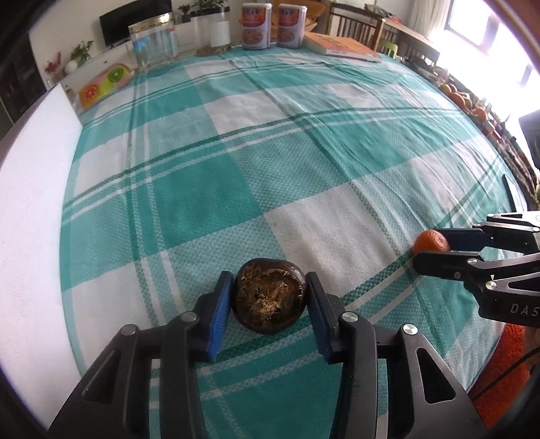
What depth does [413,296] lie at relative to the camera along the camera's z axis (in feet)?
0.401

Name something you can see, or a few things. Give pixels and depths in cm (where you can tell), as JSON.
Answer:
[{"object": "clear jar", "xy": [155, 44]}, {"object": "book", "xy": [341, 46]}, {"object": "white board", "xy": [30, 188]}, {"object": "dark fruit", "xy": [268, 297], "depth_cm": 10.0}, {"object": "checked tablecloth", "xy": [209, 188], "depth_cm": 15.9}]

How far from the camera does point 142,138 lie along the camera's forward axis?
19.0 cm

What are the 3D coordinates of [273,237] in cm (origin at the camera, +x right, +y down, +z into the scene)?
(0.4, 1.0, 14.2)

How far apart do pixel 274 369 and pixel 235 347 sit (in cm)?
2.8

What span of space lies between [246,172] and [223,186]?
2.4 cm

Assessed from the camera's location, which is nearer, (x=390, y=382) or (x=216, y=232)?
(x=390, y=382)

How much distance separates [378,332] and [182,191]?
162 millimetres

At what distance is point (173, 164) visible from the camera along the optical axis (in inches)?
6.73

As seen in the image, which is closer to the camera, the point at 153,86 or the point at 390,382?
the point at 390,382

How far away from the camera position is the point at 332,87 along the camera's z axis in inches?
10.19

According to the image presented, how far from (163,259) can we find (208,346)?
0.281 feet

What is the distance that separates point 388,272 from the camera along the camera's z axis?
0.433 ft

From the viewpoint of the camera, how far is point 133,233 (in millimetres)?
138

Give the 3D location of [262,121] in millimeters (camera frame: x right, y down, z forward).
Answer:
(-5, -109, 204)

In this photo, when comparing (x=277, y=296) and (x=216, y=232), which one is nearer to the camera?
(x=277, y=296)

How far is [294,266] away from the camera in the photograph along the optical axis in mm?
111

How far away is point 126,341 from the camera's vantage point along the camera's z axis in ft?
0.187
